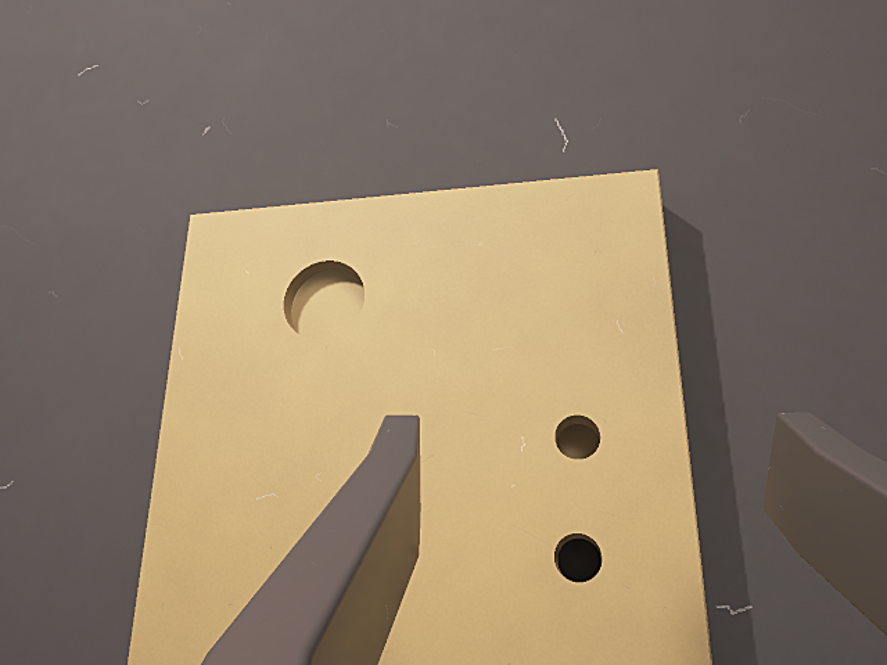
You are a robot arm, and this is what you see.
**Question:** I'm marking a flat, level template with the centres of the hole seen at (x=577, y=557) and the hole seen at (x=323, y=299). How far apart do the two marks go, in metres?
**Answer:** 0.106 m

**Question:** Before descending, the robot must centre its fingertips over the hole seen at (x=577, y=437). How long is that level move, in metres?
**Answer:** 0.016 m

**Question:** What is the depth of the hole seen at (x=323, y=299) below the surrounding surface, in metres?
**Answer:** 0.006 m

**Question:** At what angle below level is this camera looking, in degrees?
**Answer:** 67°

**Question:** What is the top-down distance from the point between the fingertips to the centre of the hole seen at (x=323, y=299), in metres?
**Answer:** 0.100 m

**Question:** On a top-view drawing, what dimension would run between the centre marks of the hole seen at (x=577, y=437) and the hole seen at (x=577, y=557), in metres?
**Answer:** 0.031 m

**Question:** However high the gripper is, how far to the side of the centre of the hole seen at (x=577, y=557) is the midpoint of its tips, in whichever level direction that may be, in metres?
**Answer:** 0.017 m

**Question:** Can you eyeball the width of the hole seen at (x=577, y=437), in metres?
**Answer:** 0.012 m

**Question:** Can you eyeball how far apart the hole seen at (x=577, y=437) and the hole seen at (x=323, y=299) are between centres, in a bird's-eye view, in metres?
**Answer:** 0.088 m

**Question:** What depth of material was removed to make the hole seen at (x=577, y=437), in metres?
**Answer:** 0.011 m

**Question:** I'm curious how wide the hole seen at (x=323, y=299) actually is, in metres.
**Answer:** 0.027 m

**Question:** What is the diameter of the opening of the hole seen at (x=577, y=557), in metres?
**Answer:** 0.012 m

